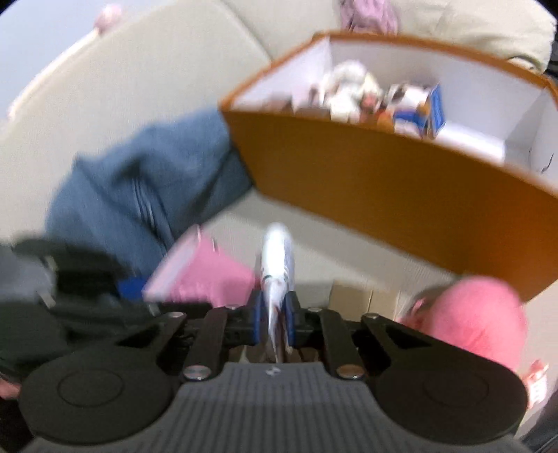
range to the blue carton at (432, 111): 233 millimetres.
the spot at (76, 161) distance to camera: 214 millimetres.
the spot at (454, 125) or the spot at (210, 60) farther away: The spot at (210, 60).
